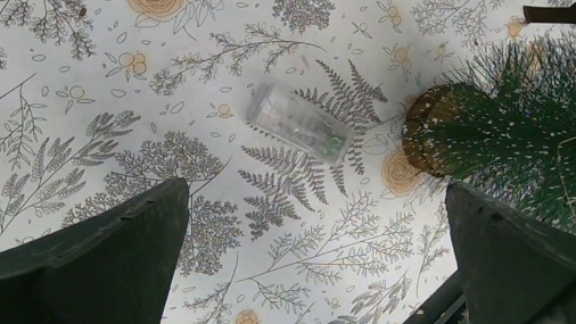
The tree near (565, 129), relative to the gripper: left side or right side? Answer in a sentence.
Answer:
Aligning the TCP with the tree near (565, 129) requires a shift to the right.
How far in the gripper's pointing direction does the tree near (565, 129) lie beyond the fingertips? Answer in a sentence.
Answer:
Only counting the approach direction, the tree near (565, 129) is forward of the fingertip plane by 4.8 cm.
